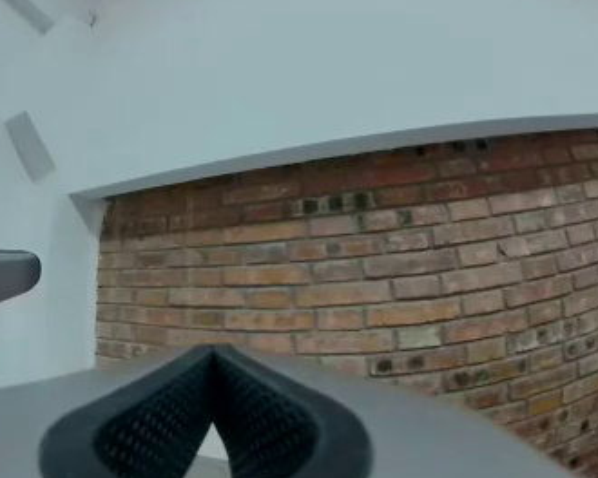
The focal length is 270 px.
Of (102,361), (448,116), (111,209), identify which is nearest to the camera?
(448,116)

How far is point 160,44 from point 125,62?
6.02 inches

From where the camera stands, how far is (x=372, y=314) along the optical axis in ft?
2.303

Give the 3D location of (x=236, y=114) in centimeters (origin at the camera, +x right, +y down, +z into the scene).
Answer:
(-15.0, -32.5, 65.9)

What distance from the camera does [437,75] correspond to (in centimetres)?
63.5

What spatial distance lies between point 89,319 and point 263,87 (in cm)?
92.7

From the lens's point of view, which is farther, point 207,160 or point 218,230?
point 218,230

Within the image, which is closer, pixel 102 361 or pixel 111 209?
pixel 102 361

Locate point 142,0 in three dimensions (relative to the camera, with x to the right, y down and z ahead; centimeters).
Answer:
(-61.8, -106.9, 81.1)

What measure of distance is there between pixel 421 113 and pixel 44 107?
110.7cm

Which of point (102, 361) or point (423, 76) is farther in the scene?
point (102, 361)

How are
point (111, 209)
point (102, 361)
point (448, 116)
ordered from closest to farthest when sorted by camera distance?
point (448, 116), point (102, 361), point (111, 209)

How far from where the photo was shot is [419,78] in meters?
0.637

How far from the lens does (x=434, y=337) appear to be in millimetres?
680

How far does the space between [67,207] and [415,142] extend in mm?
1054

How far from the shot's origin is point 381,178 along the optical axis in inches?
29.84

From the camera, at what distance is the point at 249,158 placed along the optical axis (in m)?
0.659

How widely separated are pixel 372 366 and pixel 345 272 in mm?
243

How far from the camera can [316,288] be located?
723mm

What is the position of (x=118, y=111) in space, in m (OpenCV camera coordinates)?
(-0.572, -0.425, 0.704)

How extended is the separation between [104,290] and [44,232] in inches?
11.17

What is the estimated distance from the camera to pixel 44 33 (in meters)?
0.603

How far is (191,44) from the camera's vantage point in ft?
2.364
